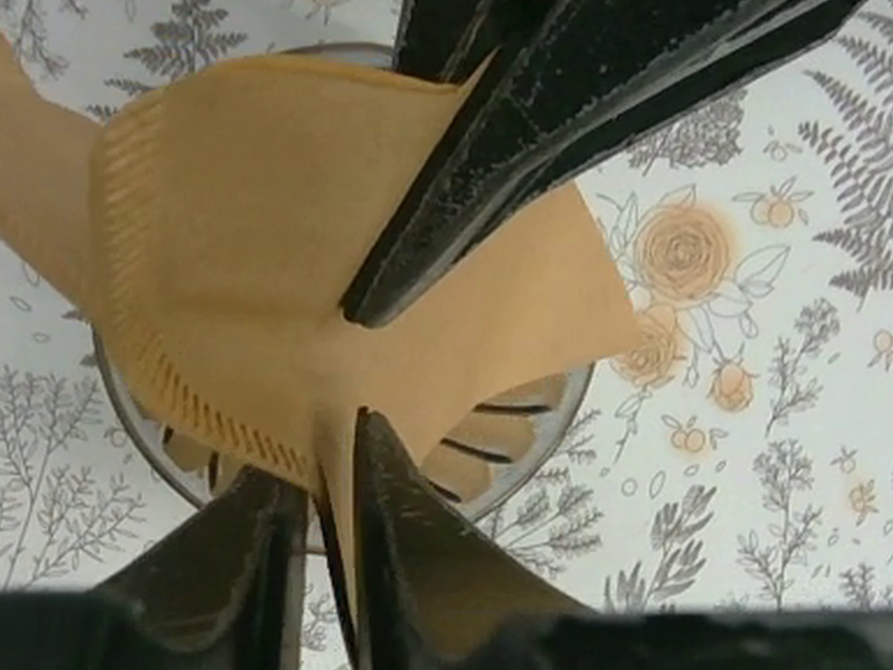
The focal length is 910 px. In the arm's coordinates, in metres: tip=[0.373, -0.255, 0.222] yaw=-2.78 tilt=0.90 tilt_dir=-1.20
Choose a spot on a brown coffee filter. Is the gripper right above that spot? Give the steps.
Brown coffee filter: pixel (247, 184)
Spot straight below the gripper: (339, 389)
Gap right in the picture ≈ -0.008 m
Gap up in the picture ≈ 0.032 m
Picture right, in the arm's axes = (cos(yaw), sin(yaw)) = (cos(-2.78), sin(-2.78)) = (-0.935, -0.354)
Picture up, in the arm's axes = (-sin(yaw), cos(yaw)) = (0.354, -0.935)
Move = gap right × picture right + gap up × picture up = -0.008 × (-0.935, -0.354) + 0.032 × (0.354, -0.935) = (0.019, -0.027) m
Goal = tip + move = (0.373, -0.255) + (0.019, -0.027) = (0.392, -0.282) m
Length of the move = √(0.019² + (-0.027)²) = 0.033 m
Lined up (within 0.02 m)? 0.033 ≥ 0.02, so no
